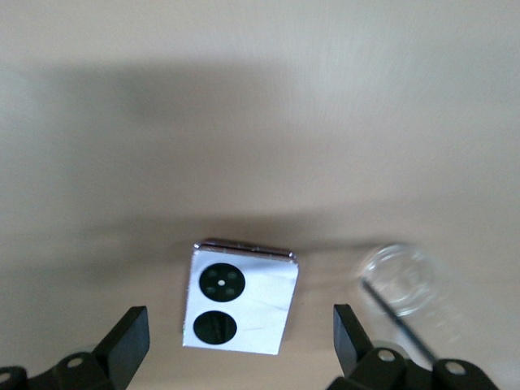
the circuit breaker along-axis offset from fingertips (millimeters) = circuit breaker not visible
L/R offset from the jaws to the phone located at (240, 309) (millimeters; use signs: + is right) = -5
